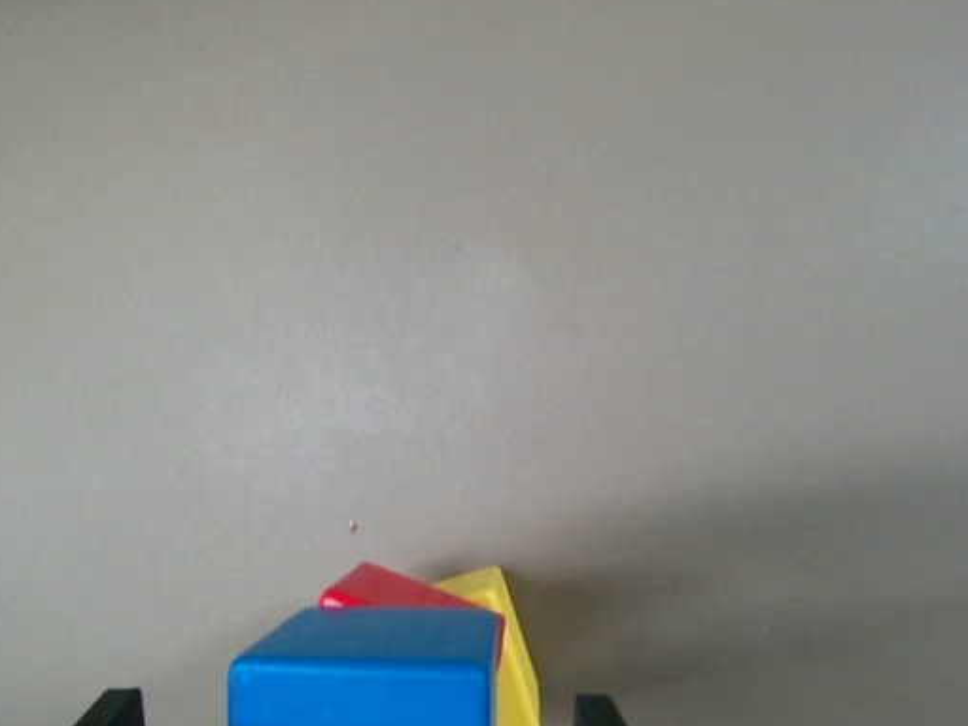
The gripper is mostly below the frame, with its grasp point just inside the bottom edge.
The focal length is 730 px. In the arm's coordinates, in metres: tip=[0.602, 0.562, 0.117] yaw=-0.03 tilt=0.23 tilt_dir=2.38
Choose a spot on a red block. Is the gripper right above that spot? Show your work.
Red block: at (369, 587)
Spot straight below the gripper: (366, 713)
Offset right in the image: about -0.010 m
Offset up in the image: about 0.022 m
Image right, in the arm's axes = (cos(yaw), sin(yaw)) = (cos(-0.03), sin(-0.03)) = (1.000, -0.030)
Image up, in the arm's axes = (-sin(yaw), cos(yaw)) = (0.030, 1.000)
Move = offset right * image right + offset up * image up = -0.010 * (1.000, -0.030) + 0.022 * (0.030, 1.000) = (-0.009, 0.022) m
Target = tip + move = (0.602, 0.562) + (-0.009, 0.022) = (0.593, 0.584) m
Length of the move = sqrt((-0.009)^2 + 0.022^2) = 0.024 m
Lined up (within 0.02 m)? 0.024 >= 0.02, so no
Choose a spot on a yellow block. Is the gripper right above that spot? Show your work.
Yellow block: at (483, 587)
Spot straight below the gripper: (366, 713)
Offset right in the image: about 0.020 m
Offset up in the image: about 0.015 m
Image right, in the arm's axes = (cos(yaw), sin(yaw)) = (cos(-0.03), sin(-0.03)) = (1.000, -0.030)
Image up, in the arm's axes = (-sin(yaw), cos(yaw)) = (0.030, 1.000)
Move = offset right * image right + offset up * image up = 0.020 * (1.000, -0.030) + 0.015 * (0.030, 1.000) = (0.020, 0.014) m
Target = tip + move = (0.602, 0.562) + (0.020, 0.014) = (0.622, 0.576) m
Length of the move = sqrt(0.020^2 + 0.014^2) = 0.024 m
Lined up (within 0.02 m)? 0.024 >= 0.02, so no
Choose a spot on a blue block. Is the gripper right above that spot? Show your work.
Blue block: at (362, 708)
Spot straight below the gripper: (366, 713)
Offset right in the image: about 0.006 m
Offset up in the image: about 0.011 m
Image right, in the arm's axes = (cos(yaw), sin(yaw)) = (cos(-0.03), sin(-0.03)) = (1.000, -0.030)
Image up, in the arm's axes = (-sin(yaw), cos(yaw)) = (0.030, 1.000)
Move = offset right * image right + offset up * image up = 0.006 * (1.000, -0.030) + 0.011 * (0.030, 1.000) = (0.006, 0.011) m
Target = tip + move = (0.602, 0.562) + (0.006, 0.011) = (0.608, 0.573) m
Length of the move = sqrt(0.006^2 + 0.011^2) = 0.013 m
Lined up (within 0.02 m)? 0.013 < 0.02, so yes
